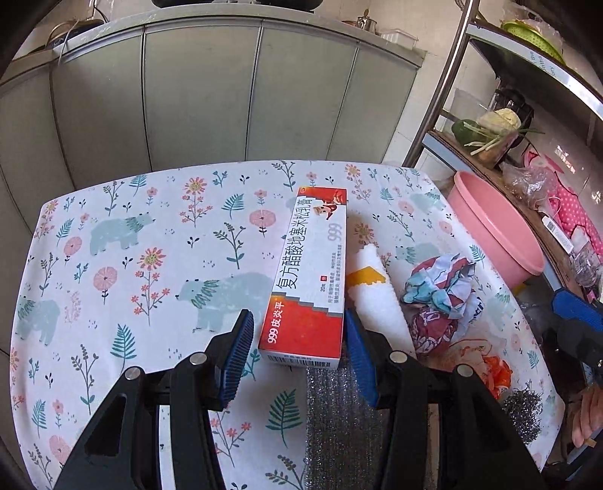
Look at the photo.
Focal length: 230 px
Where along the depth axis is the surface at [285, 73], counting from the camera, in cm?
65.2 centimetres from the camera.
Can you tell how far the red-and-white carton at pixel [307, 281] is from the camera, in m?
It's about 0.128 metres away.
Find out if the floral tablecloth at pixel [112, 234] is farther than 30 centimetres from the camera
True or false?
False.
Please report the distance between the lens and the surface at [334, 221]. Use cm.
Roughly 15.6 centimetres from the viewpoint.
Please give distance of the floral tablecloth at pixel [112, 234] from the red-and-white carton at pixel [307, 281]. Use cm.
The distance is about 16.5 centimetres.
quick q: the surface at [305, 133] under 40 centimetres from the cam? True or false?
False.
